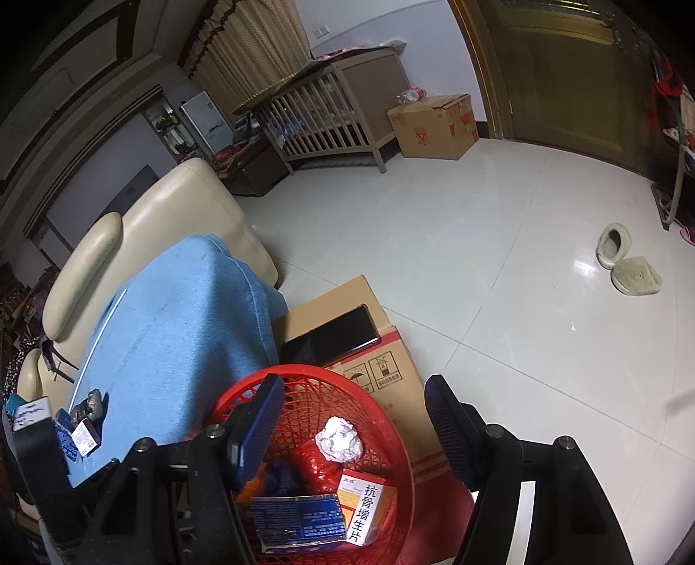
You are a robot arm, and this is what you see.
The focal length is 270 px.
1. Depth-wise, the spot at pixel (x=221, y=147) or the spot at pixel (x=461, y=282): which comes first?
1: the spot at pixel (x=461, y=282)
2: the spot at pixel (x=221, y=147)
1: the spot at pixel (x=461, y=282)
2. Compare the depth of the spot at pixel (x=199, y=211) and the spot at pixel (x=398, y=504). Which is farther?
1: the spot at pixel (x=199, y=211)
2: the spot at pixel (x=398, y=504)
1: the spot at pixel (x=199, y=211)
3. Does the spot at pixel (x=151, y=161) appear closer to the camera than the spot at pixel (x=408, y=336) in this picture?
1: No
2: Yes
1: No
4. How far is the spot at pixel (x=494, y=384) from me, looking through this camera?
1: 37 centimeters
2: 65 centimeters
2: 65 centimeters
